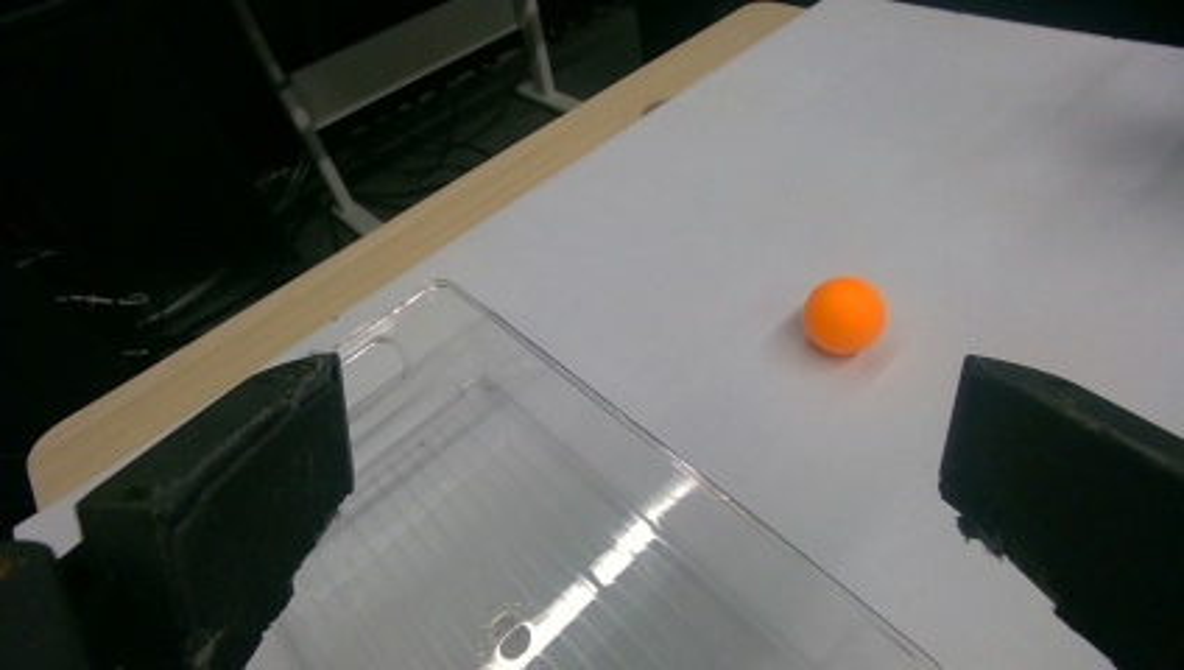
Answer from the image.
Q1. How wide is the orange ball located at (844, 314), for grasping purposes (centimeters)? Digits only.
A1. 3.9

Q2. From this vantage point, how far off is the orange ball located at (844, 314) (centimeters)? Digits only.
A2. 30.5

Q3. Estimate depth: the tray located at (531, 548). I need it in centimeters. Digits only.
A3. 28.5

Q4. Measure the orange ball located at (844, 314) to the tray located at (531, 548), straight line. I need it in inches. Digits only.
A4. 7.6

